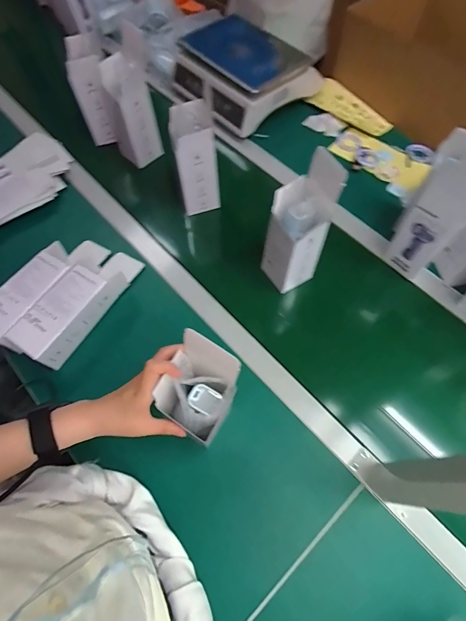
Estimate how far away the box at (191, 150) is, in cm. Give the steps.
Endpoints: (185, 102), (209, 211)
True size ≈ 21.7 cm
Size in the image = √((209 - 185)² + (211 - 102)²) = 112 px
Focal length ≈ 340 px
Distance from the camera = focal length · true size / size in the image = 340 · 21.7 / 112 = 65.9 cm
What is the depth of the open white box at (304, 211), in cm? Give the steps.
Endpoints: (326, 148), (277, 289)
True size ≈ 24.9 cm
Size in the image = √((326 - 277)² + (289 - 148)²) = 149 px
Distance from the camera = focal length · true size / size in the image = 340 · 24.9 / 149 = 56.8 cm
